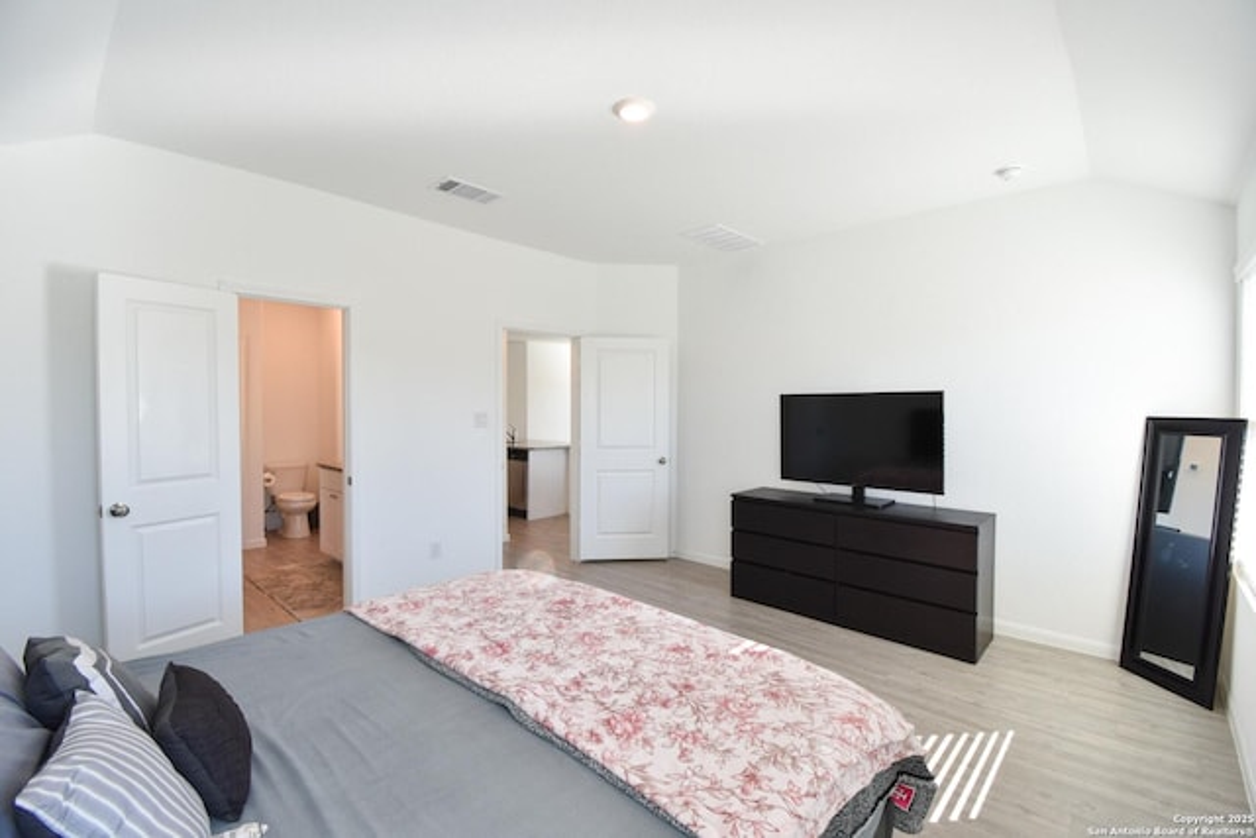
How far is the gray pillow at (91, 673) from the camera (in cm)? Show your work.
Endpoints: (22, 699), (156, 699)
Actual size ≈ 28.9 cm
Size in pixels = 156 − 22 = 134 px
Focal length ≈ 590 px
Distance from the camera = focal length × actual size / size in pixels = 590 × 28.9 / 134 = 127.2 cm
